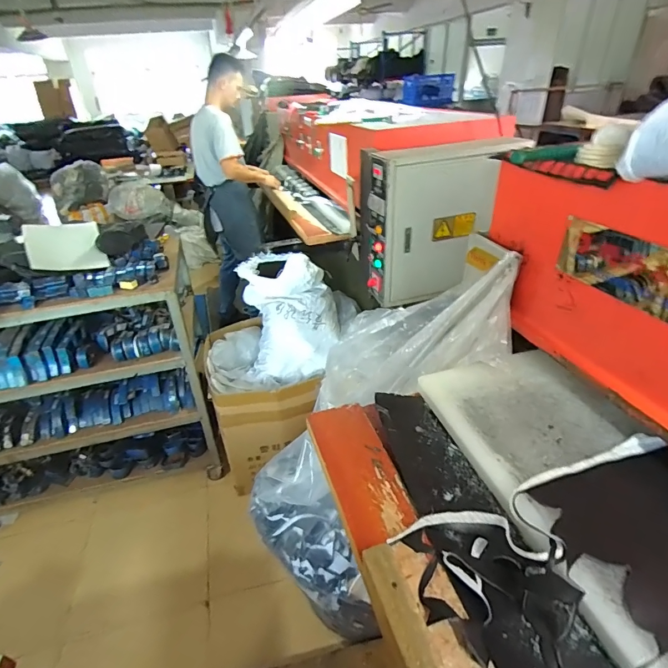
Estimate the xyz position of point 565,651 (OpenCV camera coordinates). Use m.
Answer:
(0.270, 0.371, 0.487)

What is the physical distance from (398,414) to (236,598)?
110.7 centimetres

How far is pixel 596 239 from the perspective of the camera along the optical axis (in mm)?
706

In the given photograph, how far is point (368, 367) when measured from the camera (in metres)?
1.191

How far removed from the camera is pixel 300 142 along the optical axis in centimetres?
232.9

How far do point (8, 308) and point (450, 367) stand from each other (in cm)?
128.2

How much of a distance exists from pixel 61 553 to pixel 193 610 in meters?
0.535

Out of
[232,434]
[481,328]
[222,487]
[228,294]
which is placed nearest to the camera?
[481,328]

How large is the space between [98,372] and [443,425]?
47.24 inches

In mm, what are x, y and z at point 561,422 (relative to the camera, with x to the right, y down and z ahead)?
(406, 158, 740)

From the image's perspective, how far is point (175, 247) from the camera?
1735 millimetres

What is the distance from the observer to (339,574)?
1.096m

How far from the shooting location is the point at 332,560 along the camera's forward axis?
1.087 metres

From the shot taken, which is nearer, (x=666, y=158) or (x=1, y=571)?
(x=666, y=158)

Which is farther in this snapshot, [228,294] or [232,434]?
[228,294]

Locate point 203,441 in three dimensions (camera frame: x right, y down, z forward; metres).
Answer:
(-0.580, 0.477, 1.762)

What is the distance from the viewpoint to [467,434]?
733mm

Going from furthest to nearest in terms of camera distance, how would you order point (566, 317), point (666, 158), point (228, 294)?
1. point (228, 294)
2. point (566, 317)
3. point (666, 158)

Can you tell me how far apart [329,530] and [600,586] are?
0.710 metres

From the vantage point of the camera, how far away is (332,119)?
161.9 centimetres

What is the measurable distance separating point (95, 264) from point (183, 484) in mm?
1021

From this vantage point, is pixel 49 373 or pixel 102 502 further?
pixel 102 502

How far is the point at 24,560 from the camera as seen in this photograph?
1.420 metres
